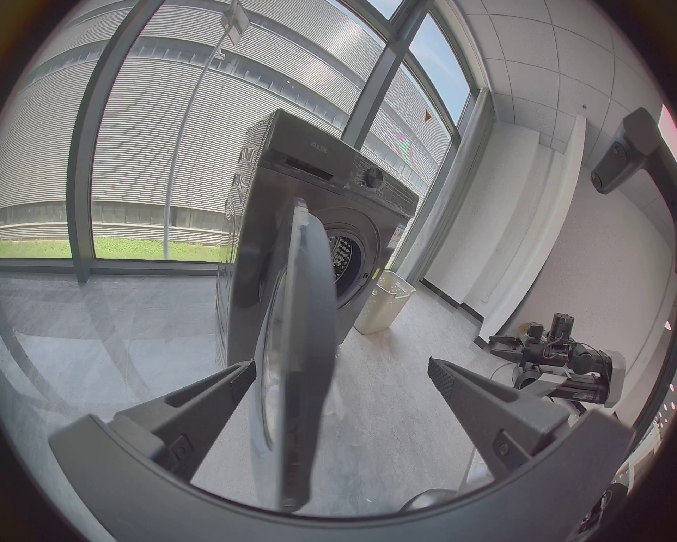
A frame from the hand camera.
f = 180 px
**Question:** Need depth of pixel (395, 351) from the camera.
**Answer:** around 108.9cm

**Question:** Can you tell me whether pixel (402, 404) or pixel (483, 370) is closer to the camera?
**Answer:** pixel (402, 404)

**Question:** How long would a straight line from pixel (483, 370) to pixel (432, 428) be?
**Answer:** around 100.0cm

